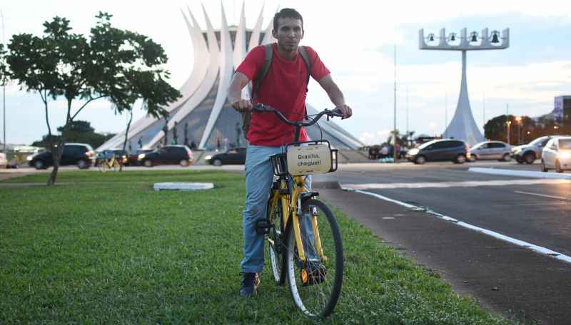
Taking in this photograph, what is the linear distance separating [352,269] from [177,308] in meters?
1.74

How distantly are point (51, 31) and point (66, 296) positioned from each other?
58.0 feet

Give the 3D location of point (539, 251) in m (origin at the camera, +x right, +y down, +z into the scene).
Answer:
(2.46, 0.86, 6.52)

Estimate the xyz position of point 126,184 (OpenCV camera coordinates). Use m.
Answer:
(-4.73, 0.67, 20.12)

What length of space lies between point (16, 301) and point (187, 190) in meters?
12.1

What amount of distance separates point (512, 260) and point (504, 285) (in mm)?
1150

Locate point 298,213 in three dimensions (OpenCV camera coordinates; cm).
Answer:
(8, 31, 405)

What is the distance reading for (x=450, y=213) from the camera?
10.6 meters

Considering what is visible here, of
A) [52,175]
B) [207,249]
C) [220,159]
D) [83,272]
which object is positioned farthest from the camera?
[220,159]

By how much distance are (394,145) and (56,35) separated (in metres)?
34.1

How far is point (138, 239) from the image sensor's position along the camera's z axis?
7504 mm

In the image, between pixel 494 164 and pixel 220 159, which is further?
pixel 220 159

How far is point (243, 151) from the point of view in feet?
151

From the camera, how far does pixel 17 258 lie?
620cm

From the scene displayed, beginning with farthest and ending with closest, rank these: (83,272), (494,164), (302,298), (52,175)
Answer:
(494,164) → (52,175) → (83,272) → (302,298)

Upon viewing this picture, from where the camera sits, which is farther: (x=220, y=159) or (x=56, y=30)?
(x=220, y=159)

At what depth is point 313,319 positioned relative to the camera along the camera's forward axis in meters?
3.88

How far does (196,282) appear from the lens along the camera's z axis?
5.05 metres

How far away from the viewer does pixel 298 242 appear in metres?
4.04

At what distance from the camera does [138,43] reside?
21.0m

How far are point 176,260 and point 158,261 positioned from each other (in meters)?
0.16

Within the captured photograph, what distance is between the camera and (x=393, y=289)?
184 inches

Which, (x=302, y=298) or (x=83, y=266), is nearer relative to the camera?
(x=302, y=298)
